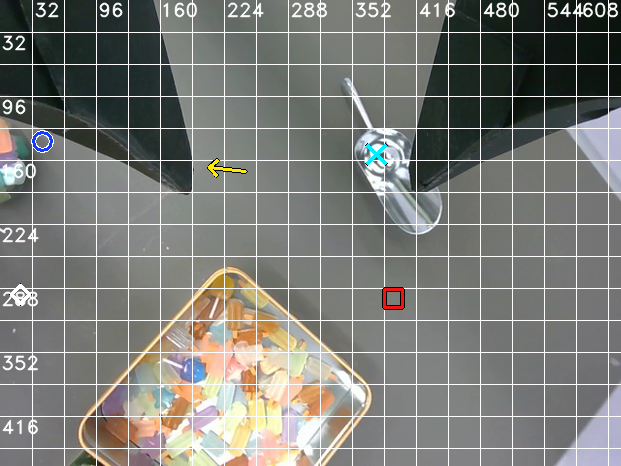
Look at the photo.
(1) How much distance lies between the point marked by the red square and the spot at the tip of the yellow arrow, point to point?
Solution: 23.6 centimetres
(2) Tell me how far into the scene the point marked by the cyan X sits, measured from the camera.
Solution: 38.0 centimetres
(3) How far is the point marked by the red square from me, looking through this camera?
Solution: 40.8 centimetres
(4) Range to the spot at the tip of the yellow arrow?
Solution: 37.7 centimetres
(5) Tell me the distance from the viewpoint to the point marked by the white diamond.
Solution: 33.6 centimetres
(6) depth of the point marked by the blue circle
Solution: 34.8 centimetres
